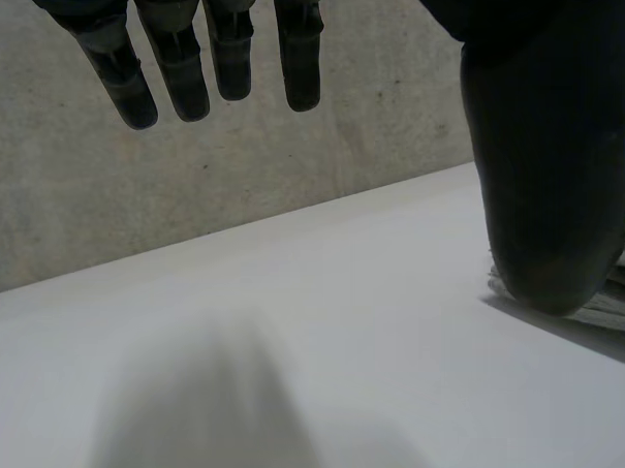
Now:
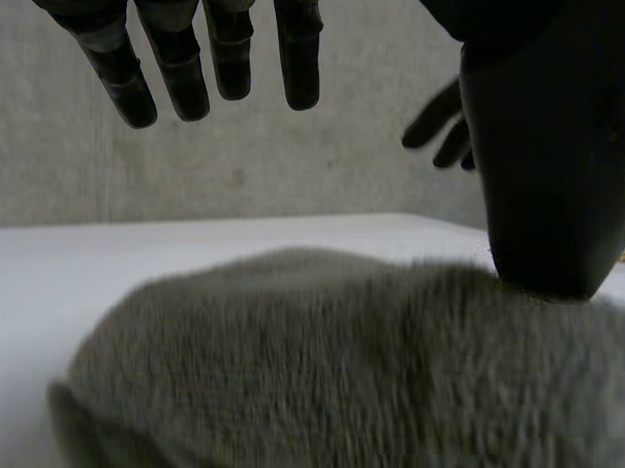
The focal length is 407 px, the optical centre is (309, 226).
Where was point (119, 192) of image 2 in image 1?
[348, 167]
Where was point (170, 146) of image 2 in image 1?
[380, 115]
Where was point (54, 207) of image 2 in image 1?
[305, 191]
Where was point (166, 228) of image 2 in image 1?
[395, 190]
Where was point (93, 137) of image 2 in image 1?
[322, 125]
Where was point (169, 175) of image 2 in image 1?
[384, 142]
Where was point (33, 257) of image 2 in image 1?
[321, 230]
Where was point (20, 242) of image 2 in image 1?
[299, 222]
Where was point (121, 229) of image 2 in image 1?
[360, 198]
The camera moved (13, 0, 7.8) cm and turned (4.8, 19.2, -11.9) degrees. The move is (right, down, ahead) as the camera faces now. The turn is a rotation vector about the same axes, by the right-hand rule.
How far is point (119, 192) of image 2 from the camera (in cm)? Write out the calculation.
In image 1: (348, 167)
Lens distortion: small
Corrected for the turn = (348, 167) rotated by (-4.8, -19.2, 11.9) degrees = (219, 196)
Parallax in x = 219 - 119 = 100 px
Pixels from centre = 219 - 309 = -90 px
Depth = (focal length × move right - pixels from centre × move ahead) / parallax = (407 × 13 - (-90) × 7.8) / 100 = (5291 - (-702)) / 100 = 5993 / 100 = 59.9 cm
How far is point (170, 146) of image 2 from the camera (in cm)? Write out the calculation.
In image 1: (380, 115)
Lens distortion: small
Corrected for the turn = (380, 115) rotated by (-4.8, -19.2, 11.9) degrees = (261, 154)
Parallax in x = 261 - 170 = 91 px
Pixels from centre = 261 - 309 = -48 px
Depth = (focal length × move right - pixels from centre × move ahead) / parallax = (407 × 13 - (-48) × 7.8) / 91 = (5291 - (-374.4)) / 91 = 5665.4 / 91 = 62.3 cm
